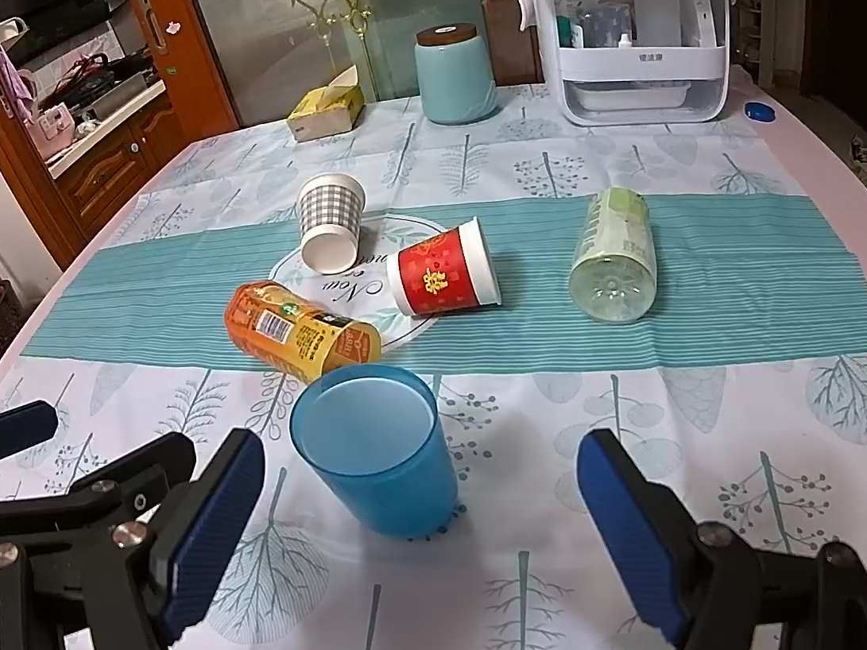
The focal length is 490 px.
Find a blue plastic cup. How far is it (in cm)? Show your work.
Position in the image: (363, 424)
Opposite edges: (333, 492), (435, 402)
Span in the image = √((435 − 333)² + (492 − 402)²) = 136 px
True span ≈ 6.3 cm
Depth = focal length × true span ÷ span in the image = 490 × 6.3 ÷ 136 = 22.7 cm
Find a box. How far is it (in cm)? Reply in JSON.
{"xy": [328, 109], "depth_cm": 71.1}
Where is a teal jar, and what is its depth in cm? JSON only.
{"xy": [456, 80], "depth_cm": 62.6}
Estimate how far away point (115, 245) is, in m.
0.648
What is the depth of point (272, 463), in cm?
32.2
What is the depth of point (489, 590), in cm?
23.4
